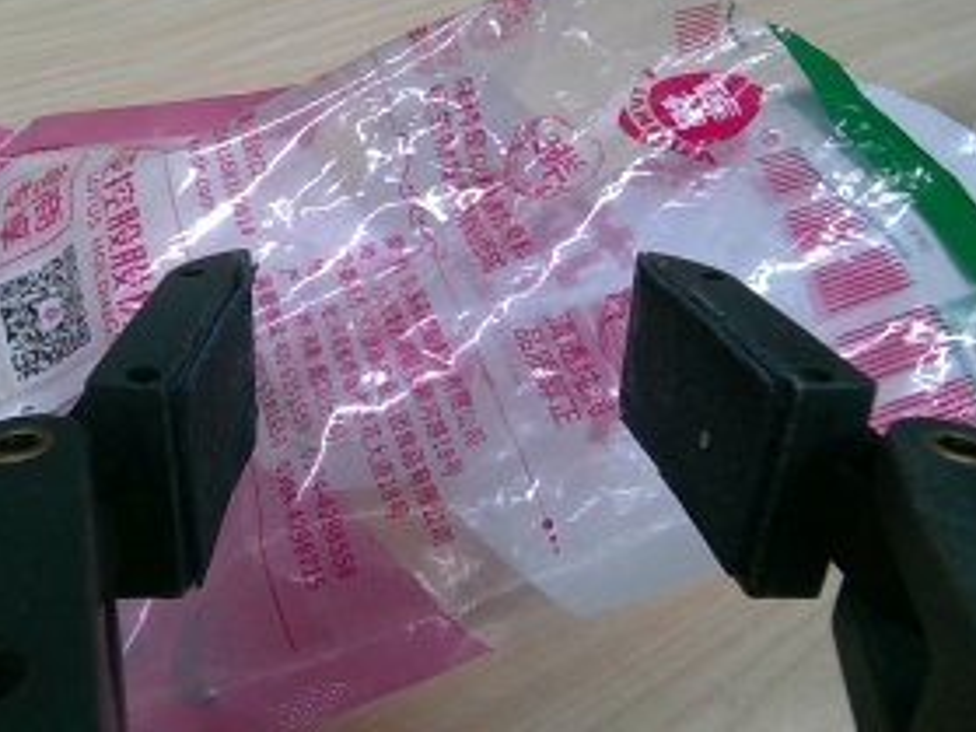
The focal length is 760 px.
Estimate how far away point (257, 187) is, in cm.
14.1
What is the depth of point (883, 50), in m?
0.28
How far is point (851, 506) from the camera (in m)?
0.07
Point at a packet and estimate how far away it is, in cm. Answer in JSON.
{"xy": [596, 124], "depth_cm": 14.9}
